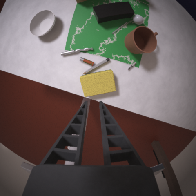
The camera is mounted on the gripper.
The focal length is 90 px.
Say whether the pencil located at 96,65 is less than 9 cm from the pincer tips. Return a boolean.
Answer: False
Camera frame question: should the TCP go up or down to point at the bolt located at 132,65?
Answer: Up
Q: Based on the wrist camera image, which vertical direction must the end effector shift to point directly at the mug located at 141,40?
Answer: Up
